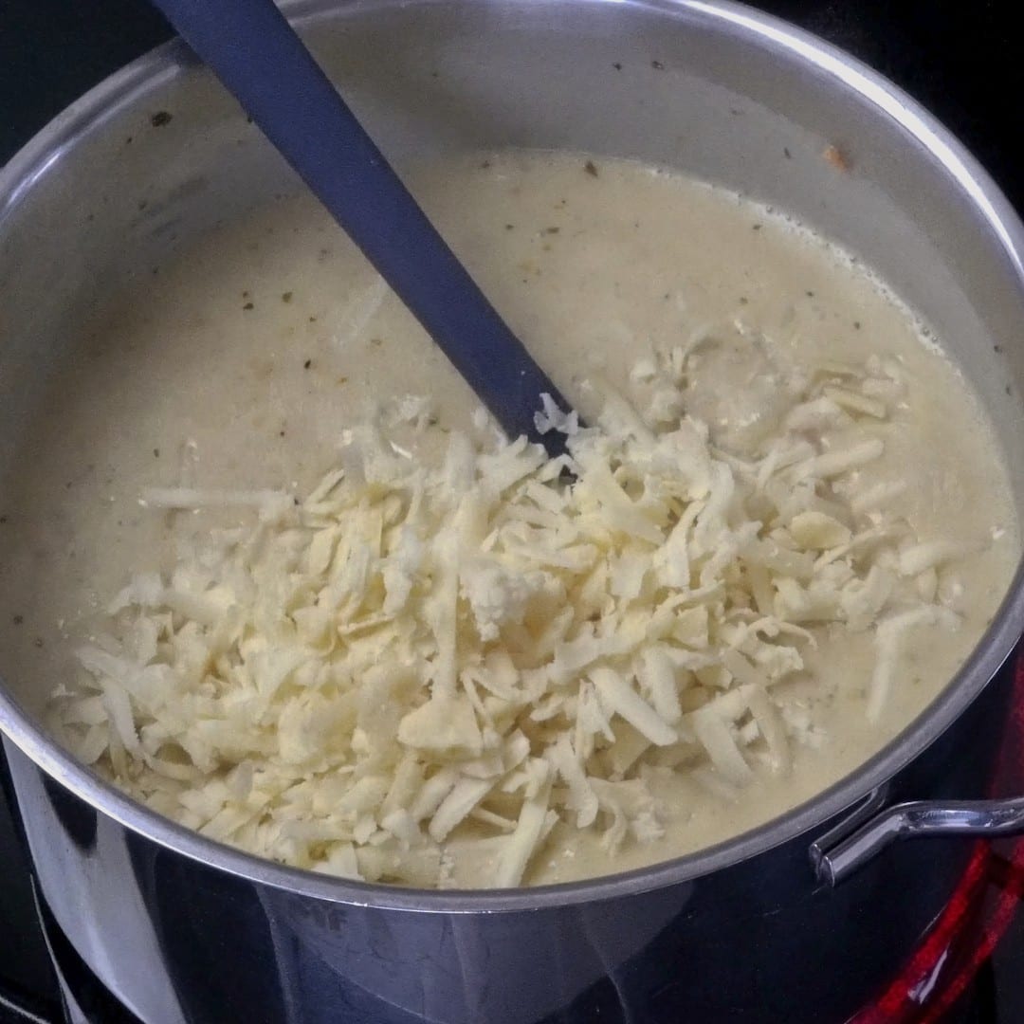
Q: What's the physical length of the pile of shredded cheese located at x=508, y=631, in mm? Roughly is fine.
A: around 170 mm
